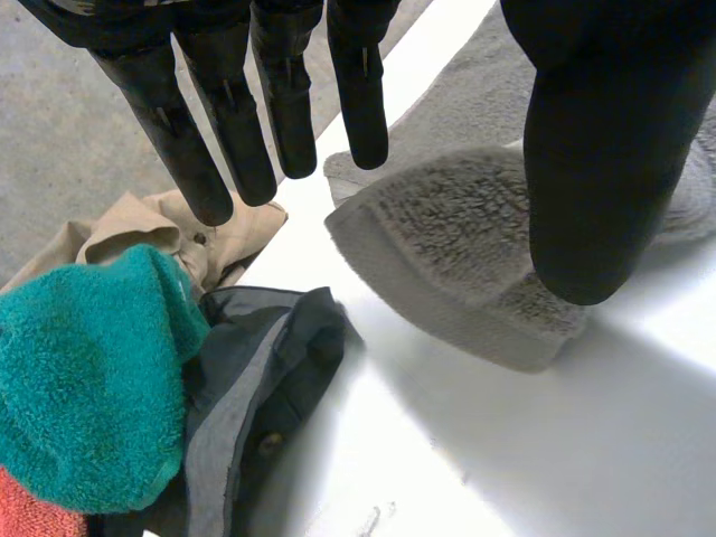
Of the spot at (444, 404) and the spot at (166, 208), the one farther from the camera is the spot at (166, 208).
The depth of the spot at (3, 443) is 20cm.
Comparing the spot at (73, 137) with the spot at (256, 364), the nearer to the camera is the spot at (256, 364).
As the crow flies, the spot at (234, 452) to the spot at (3, 443) is 11cm.
The z-distance from the camera to the spot at (234, 452) is 20cm.
